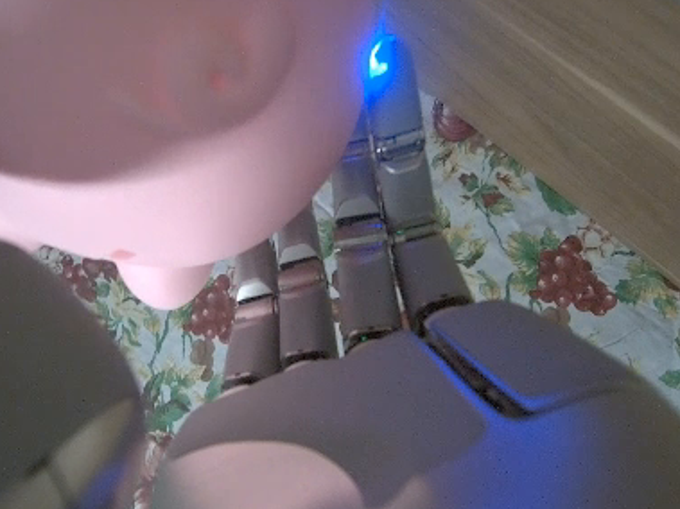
Operator: How far off is the point at (512, 83) from whoever took this picture? (in cm)
Robot: approximately 41.9 centimetres
Operator: How far off is the point at (645, 291) from whoever took this picture? (in cm)
Robot: approximately 51.2 centimetres
Operator: How far off is the point at (636, 133) from whoever took this picture? (in cm)
Robot: approximately 36.8 centimetres
